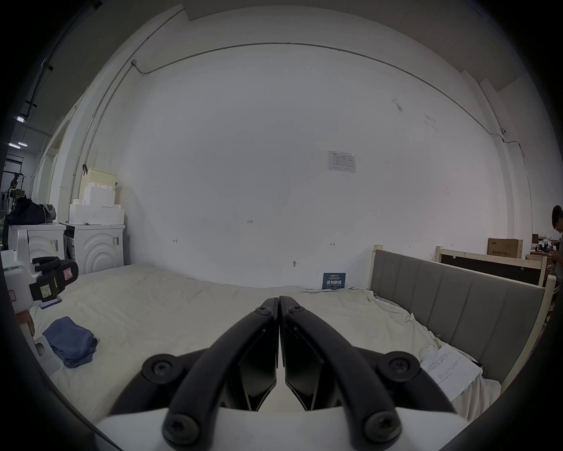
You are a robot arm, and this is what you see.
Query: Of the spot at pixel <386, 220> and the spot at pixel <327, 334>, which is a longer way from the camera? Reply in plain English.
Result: It would be the spot at pixel <386, 220>.
